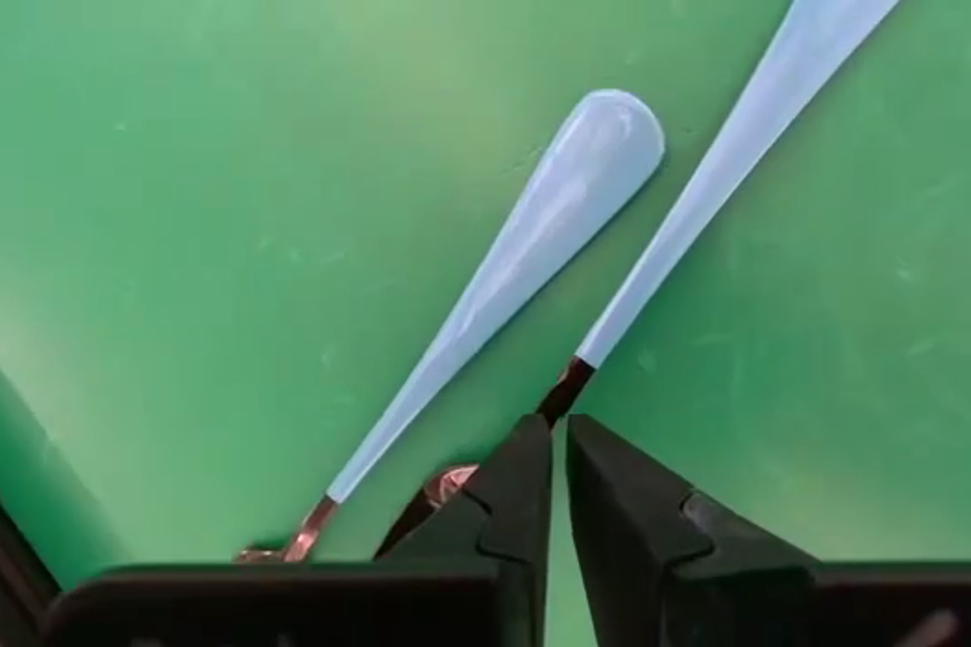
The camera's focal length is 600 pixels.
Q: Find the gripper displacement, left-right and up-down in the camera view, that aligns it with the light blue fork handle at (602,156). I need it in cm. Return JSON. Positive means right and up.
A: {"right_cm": 0.6, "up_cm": 5.0}
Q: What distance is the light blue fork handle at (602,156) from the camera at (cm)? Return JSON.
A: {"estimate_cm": 10.0}
